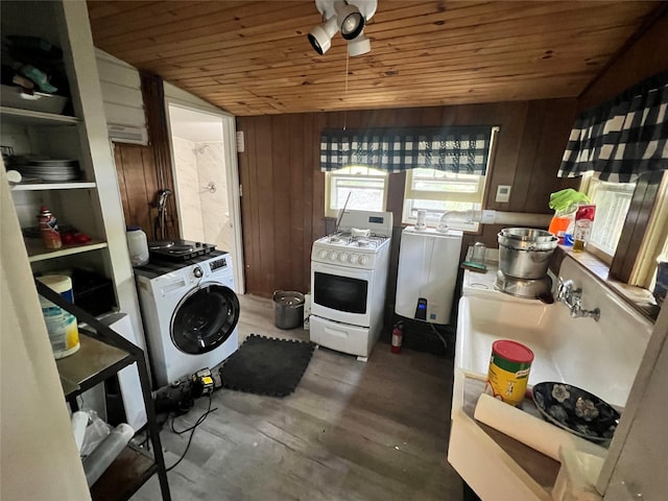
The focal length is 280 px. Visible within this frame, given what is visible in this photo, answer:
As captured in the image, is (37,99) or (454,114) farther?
(454,114)

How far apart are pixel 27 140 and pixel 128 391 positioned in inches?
60.4

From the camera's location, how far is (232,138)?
3096 millimetres

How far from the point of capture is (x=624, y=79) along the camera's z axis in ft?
4.57

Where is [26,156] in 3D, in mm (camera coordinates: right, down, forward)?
(-1702, -523, 1552)

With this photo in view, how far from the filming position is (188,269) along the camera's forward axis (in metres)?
1.89

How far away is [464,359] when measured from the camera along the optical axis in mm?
1284

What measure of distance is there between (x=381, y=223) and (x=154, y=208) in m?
2.02

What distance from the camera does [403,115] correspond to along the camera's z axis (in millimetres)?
2463

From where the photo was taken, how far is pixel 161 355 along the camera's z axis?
1866 mm

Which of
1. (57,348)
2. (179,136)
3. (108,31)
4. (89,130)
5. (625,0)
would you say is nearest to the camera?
(57,348)

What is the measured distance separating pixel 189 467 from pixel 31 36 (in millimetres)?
2371

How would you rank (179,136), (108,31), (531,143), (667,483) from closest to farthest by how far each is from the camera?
(667,483) < (108,31) < (531,143) < (179,136)

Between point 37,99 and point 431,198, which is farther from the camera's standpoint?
point 431,198

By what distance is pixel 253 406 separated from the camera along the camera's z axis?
1.92 m

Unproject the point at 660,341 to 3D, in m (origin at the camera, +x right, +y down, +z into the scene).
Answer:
(0.44, 0.12, 0.38)

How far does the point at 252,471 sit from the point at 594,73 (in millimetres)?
2986

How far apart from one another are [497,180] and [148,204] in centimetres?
294

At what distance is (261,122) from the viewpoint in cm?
298

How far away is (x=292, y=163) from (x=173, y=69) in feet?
4.02

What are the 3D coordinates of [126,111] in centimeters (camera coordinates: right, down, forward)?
(-157, -106, 213)

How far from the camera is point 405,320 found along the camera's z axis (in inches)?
107
